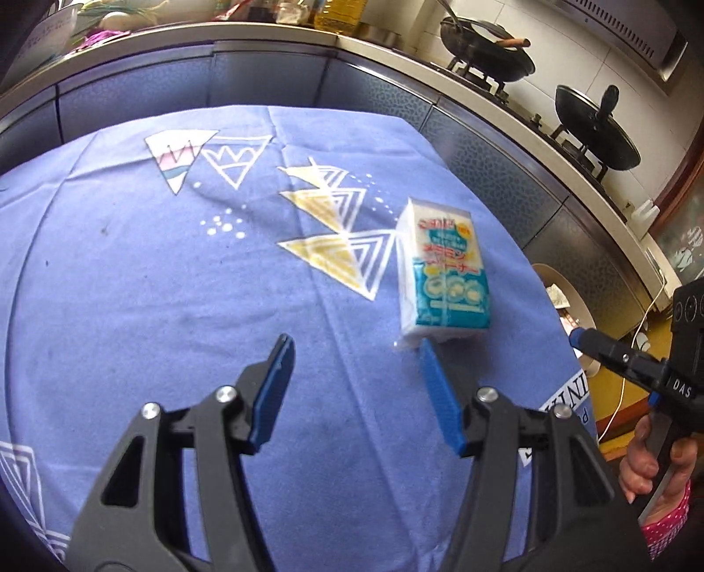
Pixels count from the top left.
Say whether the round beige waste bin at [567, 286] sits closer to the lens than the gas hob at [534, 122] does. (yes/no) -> yes
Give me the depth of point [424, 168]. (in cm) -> 30.9 cm
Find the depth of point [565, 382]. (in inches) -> 8.1 in
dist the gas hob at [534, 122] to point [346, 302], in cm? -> 66.6 cm
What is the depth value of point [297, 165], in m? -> 0.234 m
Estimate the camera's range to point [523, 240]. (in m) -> 0.546 m
